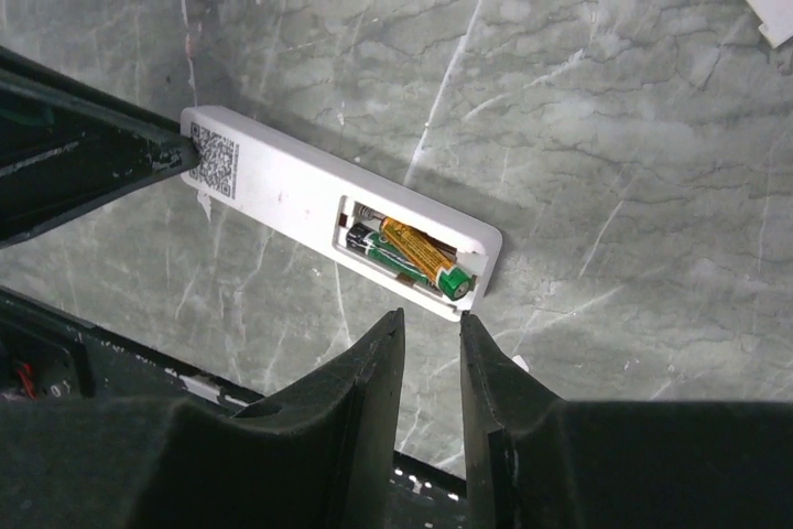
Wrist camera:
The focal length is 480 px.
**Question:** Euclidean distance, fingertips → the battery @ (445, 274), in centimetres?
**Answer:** 3.1 cm.

